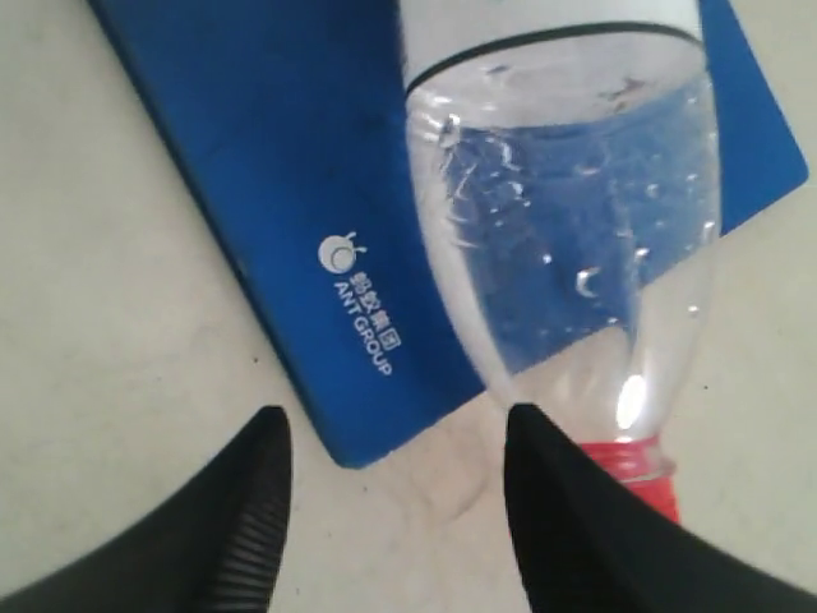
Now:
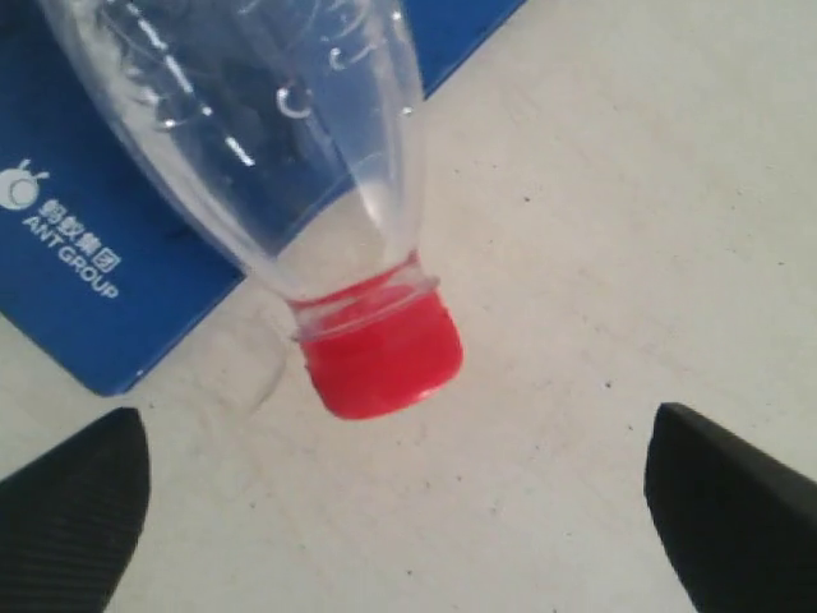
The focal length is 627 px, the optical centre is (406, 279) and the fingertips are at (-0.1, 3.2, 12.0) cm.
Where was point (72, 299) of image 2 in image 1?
[352, 366]
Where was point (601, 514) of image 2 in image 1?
out of view
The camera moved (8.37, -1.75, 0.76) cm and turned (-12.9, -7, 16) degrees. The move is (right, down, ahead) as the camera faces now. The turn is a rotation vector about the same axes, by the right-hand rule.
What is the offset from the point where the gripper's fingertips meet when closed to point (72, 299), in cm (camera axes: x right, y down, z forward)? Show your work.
In image 1: (352, 366)
Lens distortion: small
With the camera's turn undone = (352, 366) rotated by (12.9, 7, -16) degrees = (434, 227)
Disparity in x = 434 - 72 = 362 px
Pixels from centre = 434 - 406 = 28 px
Depth = (focal length * move right - pixels from centre * move ahead) / disparity = (627 * 8.37 - 28 * 0.76) / 362 = (5247.99 - 21.28) / 362 = 5226.71 / 362 = 14.4 cm
Right of the camera = (x - centre x) * depth / focal length = (72 - 406) * 14.4 / 627 = -7.7 cm
Down from the camera = (y - centre y) * depth / focal length = (299 - 279) * 14.4 / 627 = 0.5 cm
Offset = (right, down, depth) - fingertips = (-7.7, 0.5, 14.4) - (-0.1, 3.2, 12.0) = (-7.6, -2.7, 2.4) cm
Between the fingers? no
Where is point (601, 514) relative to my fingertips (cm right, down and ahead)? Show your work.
In image 1: out of view, so can't triangulate
Depth by eye ~ 17.8 cm
Right of the camera = (x - centre x) * depth / focal length = (601 - 406) * 17.8 / 627 = 5.5 cm
Down from the camera = (y - centre y) * depth / focal length = (514 - 279) * 17.8 / 627 = 6.7 cm
Offset = (right, down, depth) - fingertips = (5.5, 6.7, 17.8) - (-0.1, 3.2, 12.0) = (5.6, 3.5, 5.8) cm
Between the fingers? no
